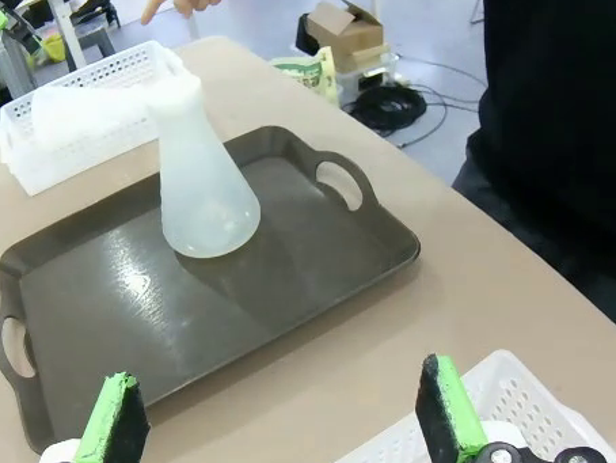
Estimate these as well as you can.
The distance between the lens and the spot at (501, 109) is 22in.
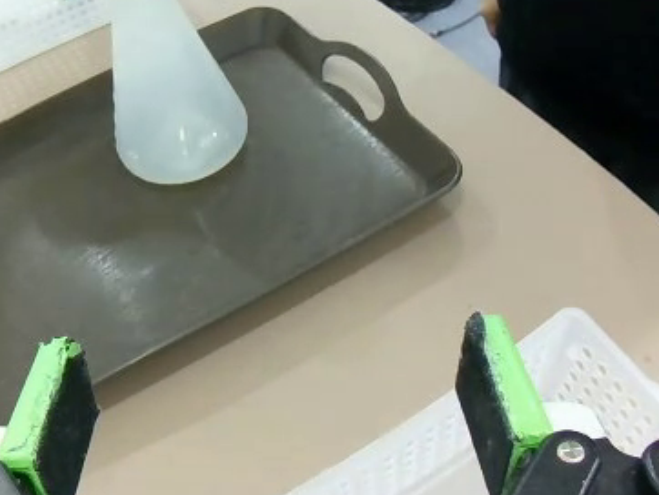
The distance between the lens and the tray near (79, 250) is 18in.
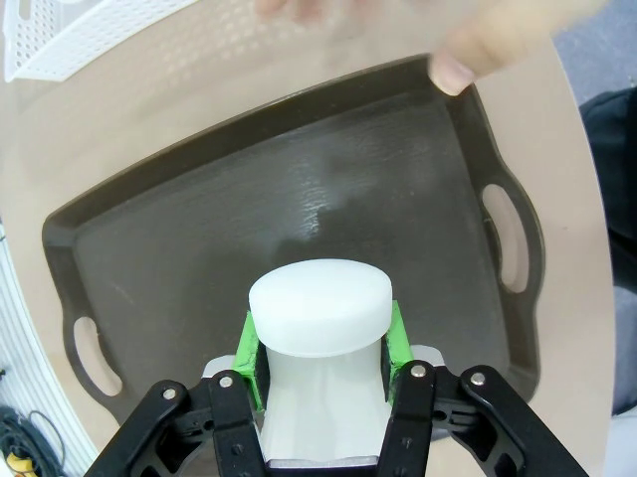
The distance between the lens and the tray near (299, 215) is 10in.
